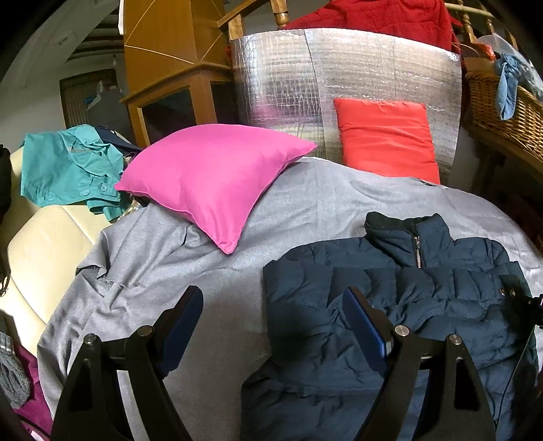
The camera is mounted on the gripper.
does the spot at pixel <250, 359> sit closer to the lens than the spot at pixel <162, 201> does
Yes
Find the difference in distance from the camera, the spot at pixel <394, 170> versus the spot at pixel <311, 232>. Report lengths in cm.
17.3 cm
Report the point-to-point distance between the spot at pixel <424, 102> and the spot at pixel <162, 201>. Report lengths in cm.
101.1 cm
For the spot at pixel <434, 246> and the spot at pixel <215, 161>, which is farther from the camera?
The spot at pixel <215, 161>
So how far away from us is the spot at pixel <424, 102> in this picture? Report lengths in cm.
56.9 cm
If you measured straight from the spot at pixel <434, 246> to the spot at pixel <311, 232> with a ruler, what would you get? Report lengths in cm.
24.4 cm
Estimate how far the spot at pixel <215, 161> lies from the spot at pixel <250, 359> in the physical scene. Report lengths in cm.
33.7 cm
